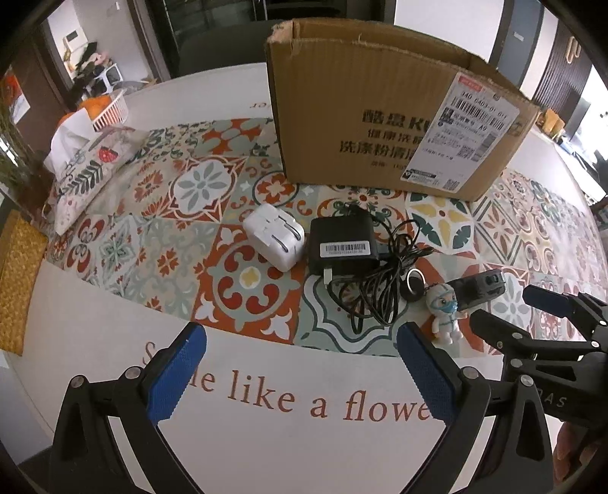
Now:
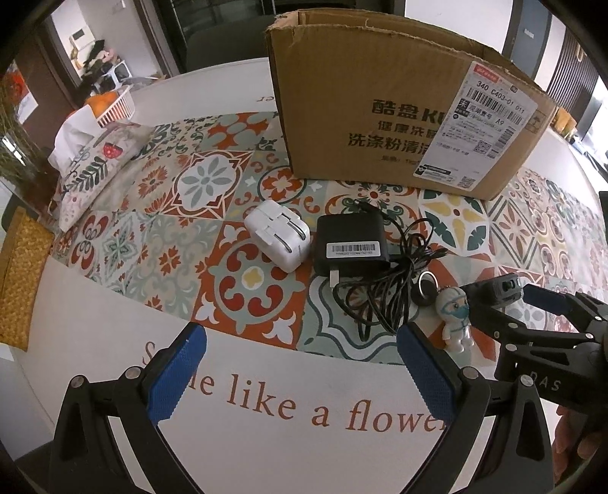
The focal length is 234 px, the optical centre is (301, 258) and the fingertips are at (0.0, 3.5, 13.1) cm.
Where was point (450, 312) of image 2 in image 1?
[439, 307]
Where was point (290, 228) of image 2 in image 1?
[286, 229]
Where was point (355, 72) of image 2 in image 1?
[348, 84]
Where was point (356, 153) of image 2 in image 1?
[347, 159]
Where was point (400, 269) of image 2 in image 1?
[389, 267]
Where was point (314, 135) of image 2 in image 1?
[307, 142]
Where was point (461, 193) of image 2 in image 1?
[446, 195]
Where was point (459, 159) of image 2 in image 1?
[443, 163]
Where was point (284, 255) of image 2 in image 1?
[281, 255]
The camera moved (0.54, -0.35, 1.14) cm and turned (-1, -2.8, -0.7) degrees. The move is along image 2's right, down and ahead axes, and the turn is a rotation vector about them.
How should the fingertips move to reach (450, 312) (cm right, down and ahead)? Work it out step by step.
Same point in image 1: (439, 307)
Lens distortion: too large to triangulate
Depth by eye ≈ 14.3 cm
Right of the camera ≈ 10.9 cm
Down from the camera ≈ 3.9 cm
Offset = (right, down, depth) - fingertips = (10.9, 3.9, 14.3) - (0.0, 3.5, 13.1) = (10.9, 0.4, 1.2) cm
Between the fingers? no
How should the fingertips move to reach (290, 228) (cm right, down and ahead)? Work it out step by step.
Same point in image 1: (286, 229)
Lens distortion: small
Corrected for the turn = (286, 229) rotated by (1, 2.8, 0.7) degrees = (298, 225)
Disparity in x = 298 - 290 = 8 px, too small to triangulate
Depth by eye ≈ 15.6 cm
Right of the camera = (x - centre x) · depth / focal length = (290 - 301) · 15.6 / 234 = -0.7 cm
Down from the camera = (y - centre y) · depth / focal length = (228 - 258) · 15.6 / 234 = -2.0 cm
Offset = (right, down, depth) - fingertips = (-0.7, -2.0, 15.6) - (0.0, 3.5, 13.1) = (-0.7, -5.5, 2.5) cm
Between the fingers? no
